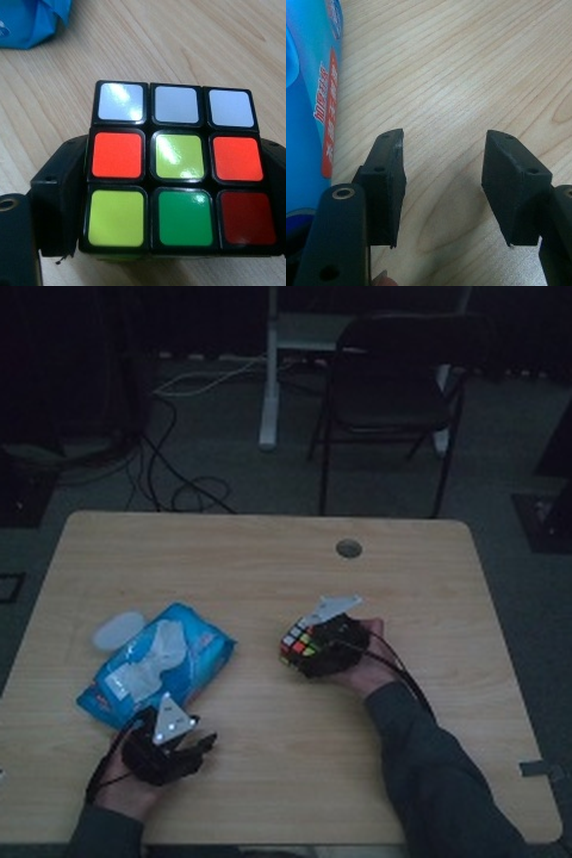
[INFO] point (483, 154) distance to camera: 12 cm
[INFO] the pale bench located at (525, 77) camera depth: 14 cm
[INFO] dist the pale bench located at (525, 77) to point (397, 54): 7 cm
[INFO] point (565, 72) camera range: 15 cm
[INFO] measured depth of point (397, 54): 15 cm
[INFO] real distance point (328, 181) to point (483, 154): 7 cm
